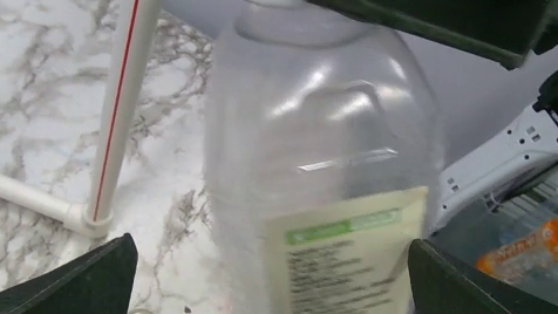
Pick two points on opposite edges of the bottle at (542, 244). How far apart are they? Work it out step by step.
True size ≈ 5.5 cm
Endpoints: (535, 230), (552, 263)
Size in pixels = √((552 - 535)² + (263 - 230)²) = 37 px
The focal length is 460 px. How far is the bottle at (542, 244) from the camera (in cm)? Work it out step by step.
Depth = focal length · true size / size in pixels = 460 · 5.5 / 37 = 68.4 cm
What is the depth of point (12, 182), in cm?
51.5
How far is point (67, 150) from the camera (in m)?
0.593
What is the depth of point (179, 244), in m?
0.596
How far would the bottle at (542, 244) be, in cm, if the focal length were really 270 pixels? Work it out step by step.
Depth = focal length · true size / size in pixels = 270 · 5.5 / 37 = 40.1 cm
